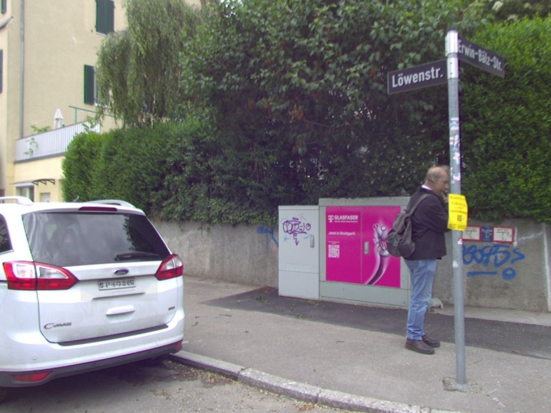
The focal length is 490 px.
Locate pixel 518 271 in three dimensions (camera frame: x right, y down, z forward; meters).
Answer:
(3.12, 0.81, 6.37)

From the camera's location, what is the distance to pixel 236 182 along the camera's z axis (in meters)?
9.25

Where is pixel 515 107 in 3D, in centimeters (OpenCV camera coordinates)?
(298, -120, 618)

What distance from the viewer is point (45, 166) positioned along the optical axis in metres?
17.2

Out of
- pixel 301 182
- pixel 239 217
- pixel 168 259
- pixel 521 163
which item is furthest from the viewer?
pixel 239 217

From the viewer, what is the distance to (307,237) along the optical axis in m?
7.46

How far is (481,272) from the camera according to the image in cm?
658

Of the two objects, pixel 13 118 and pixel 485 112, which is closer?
pixel 485 112

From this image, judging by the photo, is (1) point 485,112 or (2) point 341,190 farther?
(2) point 341,190

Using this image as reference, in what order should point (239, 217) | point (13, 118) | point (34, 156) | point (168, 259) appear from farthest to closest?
point (13, 118), point (34, 156), point (239, 217), point (168, 259)

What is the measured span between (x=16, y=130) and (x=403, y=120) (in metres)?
17.9

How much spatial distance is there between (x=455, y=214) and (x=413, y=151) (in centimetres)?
200

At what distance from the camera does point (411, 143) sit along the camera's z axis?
258 inches

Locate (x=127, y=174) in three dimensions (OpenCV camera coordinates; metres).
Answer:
(-3.44, -0.72, 11.19)

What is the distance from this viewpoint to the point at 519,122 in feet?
20.1

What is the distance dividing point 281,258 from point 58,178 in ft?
27.2

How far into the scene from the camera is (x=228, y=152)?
8.70m

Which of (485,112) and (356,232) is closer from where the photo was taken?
(485,112)

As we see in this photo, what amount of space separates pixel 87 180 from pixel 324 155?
763cm

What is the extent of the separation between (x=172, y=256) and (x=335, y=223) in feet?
10.7

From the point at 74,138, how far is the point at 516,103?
44.6ft

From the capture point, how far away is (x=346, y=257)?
7.07 metres

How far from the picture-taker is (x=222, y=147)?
946 cm
